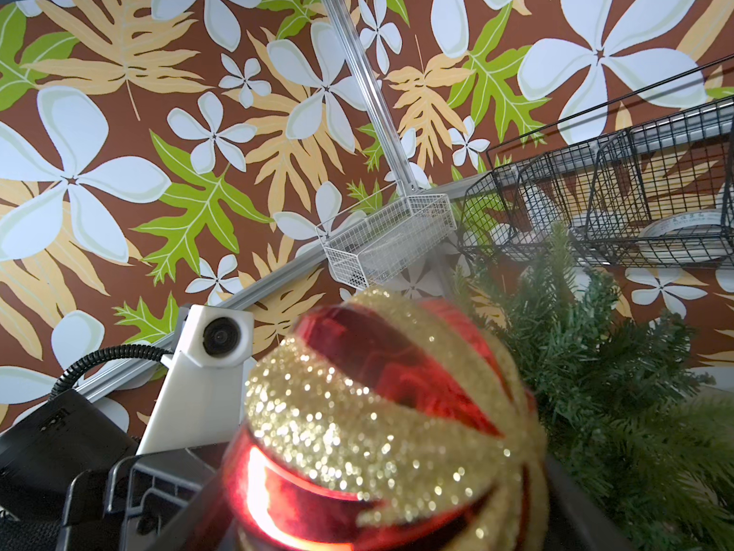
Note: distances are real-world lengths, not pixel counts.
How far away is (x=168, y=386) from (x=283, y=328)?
1.774 ft

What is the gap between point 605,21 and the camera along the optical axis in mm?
378

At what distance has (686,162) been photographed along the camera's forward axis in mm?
379

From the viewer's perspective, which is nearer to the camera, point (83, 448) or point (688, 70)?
point (83, 448)

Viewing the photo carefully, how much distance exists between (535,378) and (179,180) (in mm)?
653

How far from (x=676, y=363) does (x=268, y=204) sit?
0.668 m

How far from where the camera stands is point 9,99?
51.2 centimetres

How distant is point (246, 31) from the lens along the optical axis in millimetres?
659

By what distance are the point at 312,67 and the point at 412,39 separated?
236 mm

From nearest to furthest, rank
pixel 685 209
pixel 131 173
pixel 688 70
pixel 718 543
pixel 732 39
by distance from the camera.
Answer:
pixel 718 543
pixel 732 39
pixel 688 70
pixel 685 209
pixel 131 173

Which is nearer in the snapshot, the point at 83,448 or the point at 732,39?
the point at 83,448

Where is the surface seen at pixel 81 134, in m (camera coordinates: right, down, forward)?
(-0.468, -0.216, 0.550)

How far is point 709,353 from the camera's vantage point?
46.7 cm

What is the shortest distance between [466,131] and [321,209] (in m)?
0.346

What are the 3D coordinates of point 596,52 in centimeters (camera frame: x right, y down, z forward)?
(29.8, -27.0, 39.9)

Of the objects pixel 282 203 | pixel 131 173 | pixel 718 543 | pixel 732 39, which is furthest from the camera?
pixel 282 203

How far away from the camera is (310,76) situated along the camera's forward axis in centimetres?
72.4

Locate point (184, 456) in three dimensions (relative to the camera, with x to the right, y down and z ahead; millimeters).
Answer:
(-82, 77, 150)

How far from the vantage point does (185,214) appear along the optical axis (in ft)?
2.040

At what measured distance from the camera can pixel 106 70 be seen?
0.561 meters

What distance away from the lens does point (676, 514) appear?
0.177 m

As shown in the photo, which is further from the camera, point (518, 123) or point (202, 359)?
point (518, 123)

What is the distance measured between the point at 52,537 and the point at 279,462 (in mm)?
220
